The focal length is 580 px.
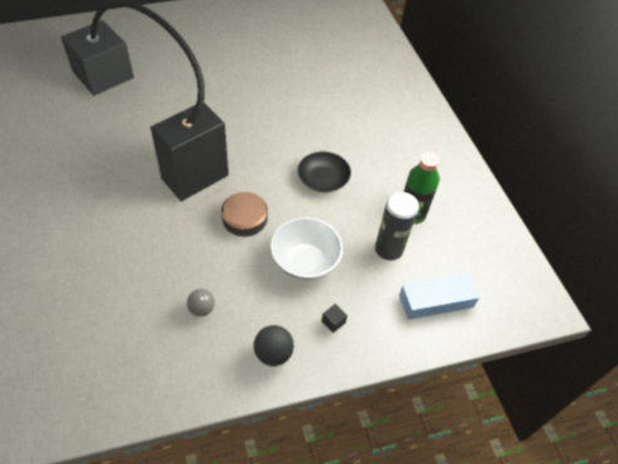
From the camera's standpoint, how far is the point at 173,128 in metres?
1.012

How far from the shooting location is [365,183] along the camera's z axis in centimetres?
115.5

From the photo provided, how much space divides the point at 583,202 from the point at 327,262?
532mm

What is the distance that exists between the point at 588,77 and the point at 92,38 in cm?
98.2

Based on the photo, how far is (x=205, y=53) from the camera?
1.362 metres

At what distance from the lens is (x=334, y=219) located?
3.608ft

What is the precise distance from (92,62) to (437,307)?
0.850 m

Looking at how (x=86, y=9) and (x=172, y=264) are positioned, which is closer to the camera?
(x=172, y=264)

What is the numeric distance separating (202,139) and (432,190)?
0.412m

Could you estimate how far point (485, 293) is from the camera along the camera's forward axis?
102.6cm

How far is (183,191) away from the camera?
1083mm

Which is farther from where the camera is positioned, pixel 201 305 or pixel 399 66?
pixel 399 66

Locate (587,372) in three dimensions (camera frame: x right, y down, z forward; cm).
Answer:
(58.3, 29.5, 127.3)

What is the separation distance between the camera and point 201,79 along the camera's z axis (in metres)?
0.988

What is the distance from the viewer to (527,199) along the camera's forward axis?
1348 millimetres

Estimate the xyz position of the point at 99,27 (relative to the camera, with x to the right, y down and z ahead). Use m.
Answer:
(-0.459, -0.449, 1.246)

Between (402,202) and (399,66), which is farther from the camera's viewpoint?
(399,66)
